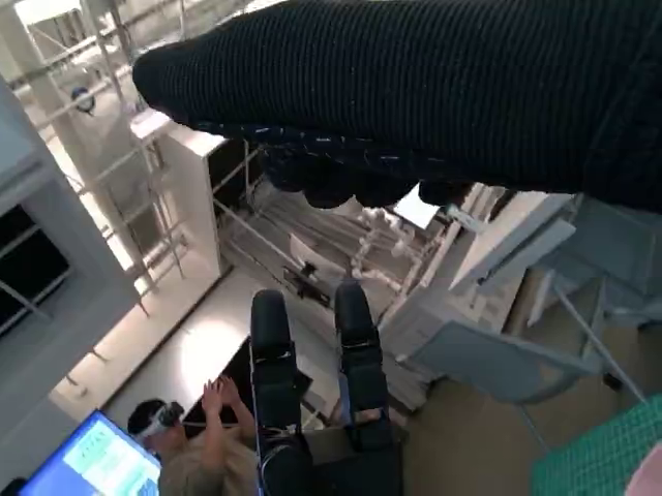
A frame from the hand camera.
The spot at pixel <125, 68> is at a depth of 242.0 cm.
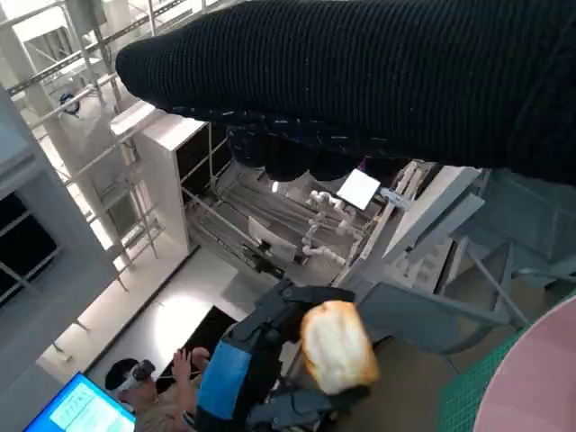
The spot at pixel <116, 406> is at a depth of 264.3 cm.
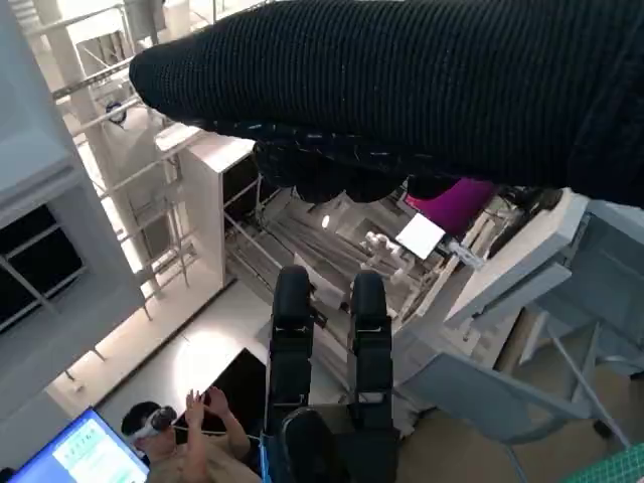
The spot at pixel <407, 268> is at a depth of 361.6 cm.
